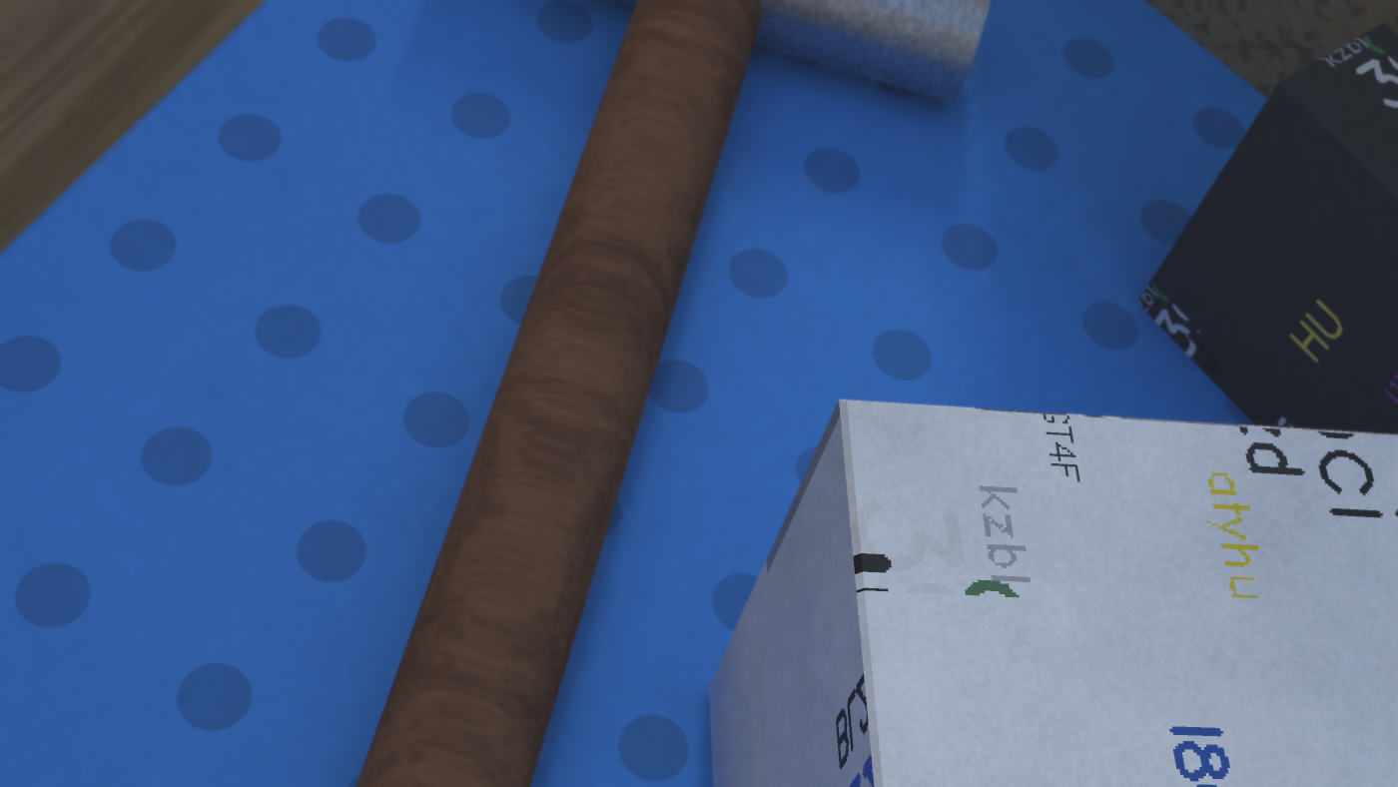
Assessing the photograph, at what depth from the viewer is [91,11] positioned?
32.13 inches

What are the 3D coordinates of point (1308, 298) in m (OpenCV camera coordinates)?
(0.109, -0.017, 0.346)

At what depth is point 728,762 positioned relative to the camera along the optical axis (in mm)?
302

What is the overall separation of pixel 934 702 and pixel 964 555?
0.80 inches

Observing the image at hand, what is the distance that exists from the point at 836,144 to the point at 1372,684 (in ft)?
0.609

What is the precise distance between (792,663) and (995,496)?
0.040 meters

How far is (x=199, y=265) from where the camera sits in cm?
35.0

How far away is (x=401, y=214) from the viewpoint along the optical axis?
0.364 meters

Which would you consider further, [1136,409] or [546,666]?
[1136,409]

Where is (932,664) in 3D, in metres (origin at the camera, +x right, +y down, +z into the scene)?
(0.028, 0.032, 0.228)

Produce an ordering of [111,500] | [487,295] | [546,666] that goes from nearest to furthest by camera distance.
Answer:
[546,666] < [111,500] < [487,295]

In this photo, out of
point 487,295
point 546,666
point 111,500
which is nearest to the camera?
point 546,666

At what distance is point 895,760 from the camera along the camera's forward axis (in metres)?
0.221

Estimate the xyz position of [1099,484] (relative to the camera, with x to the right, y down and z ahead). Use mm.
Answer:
(51, 12, 246)

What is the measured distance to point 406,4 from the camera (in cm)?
39.2

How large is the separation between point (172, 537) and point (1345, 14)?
253 mm

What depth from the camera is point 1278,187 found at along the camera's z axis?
0.340 metres

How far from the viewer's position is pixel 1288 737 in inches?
9.12

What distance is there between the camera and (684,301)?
36.5 centimetres

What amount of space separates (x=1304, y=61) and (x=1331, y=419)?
3.67 inches

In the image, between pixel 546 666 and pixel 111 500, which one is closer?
pixel 546 666

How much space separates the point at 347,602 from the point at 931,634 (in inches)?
4.89
